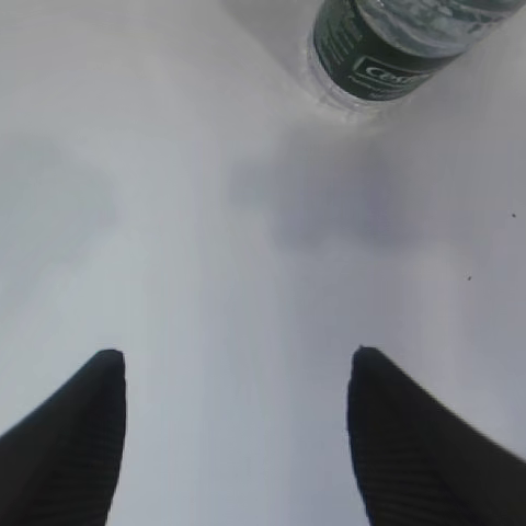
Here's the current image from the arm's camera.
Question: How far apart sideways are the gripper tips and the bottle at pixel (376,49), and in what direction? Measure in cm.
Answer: 5.3 cm to the right.

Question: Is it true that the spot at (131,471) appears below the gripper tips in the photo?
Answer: Yes.

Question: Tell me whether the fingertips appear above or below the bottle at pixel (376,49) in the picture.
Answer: Below.

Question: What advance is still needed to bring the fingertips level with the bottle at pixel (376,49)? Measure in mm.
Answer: 115 mm.

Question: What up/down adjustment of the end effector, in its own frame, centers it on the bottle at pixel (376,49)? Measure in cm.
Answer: 6.8 cm up.

